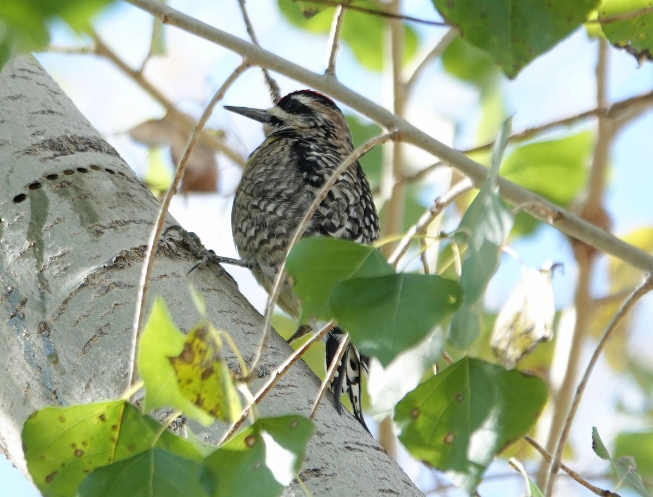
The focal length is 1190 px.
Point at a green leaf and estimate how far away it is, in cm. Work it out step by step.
Position in the image: (480, 246)
Opposite edges: (461, 348), (508, 118)
Apparent span = √((508 − 461)² + (348 − 118)²) = 235 px
Real span ≈ 10.4 cm
Depth = focal length × real span ÷ apparent span = 1190 × 10.4 ÷ 235 = 52.7 cm
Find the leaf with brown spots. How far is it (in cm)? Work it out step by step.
Position in the image: (162, 368)
Opposite edges: (154, 302), (189, 417)
Apparent span = √((189 − 154)² + (417 − 302)²) = 120 px
Real span ≈ 5.4 cm
Depth = focal length × real span ÷ apparent span = 1190 × 5.4 ÷ 120 = 53.5 cm
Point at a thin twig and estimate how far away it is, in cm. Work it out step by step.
Position in the image: (161, 220)
Opposite edges: (127, 387), (245, 61)
Apparent span = √((245 − 127)² + (387 − 61)²) = 347 px
Real span ≈ 17.5 cm
Depth = focal length × real span ÷ apparent span = 1190 × 17.5 ÷ 347 = 60.0 cm
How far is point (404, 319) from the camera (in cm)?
53.6
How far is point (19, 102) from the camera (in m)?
0.77
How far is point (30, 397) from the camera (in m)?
0.65
